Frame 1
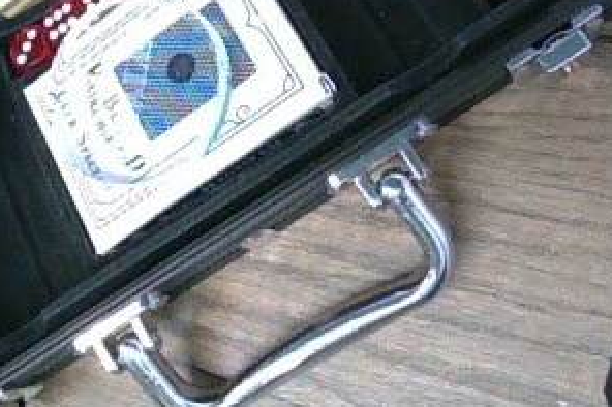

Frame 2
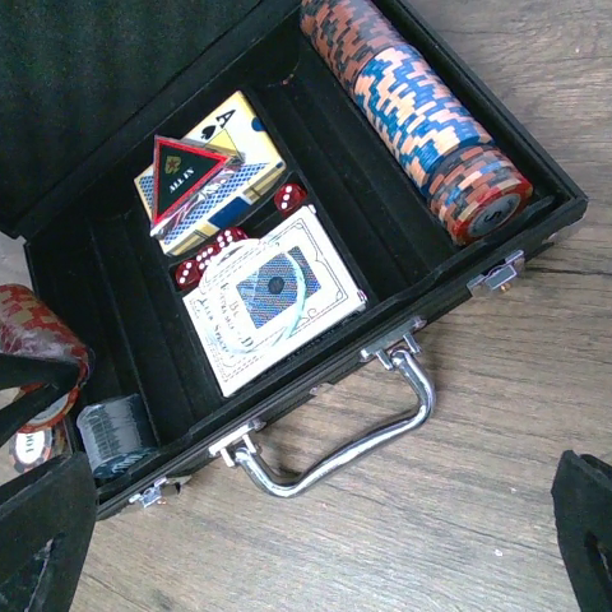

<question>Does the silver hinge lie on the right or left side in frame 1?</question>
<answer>right</answer>
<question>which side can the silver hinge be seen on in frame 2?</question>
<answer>right</answer>
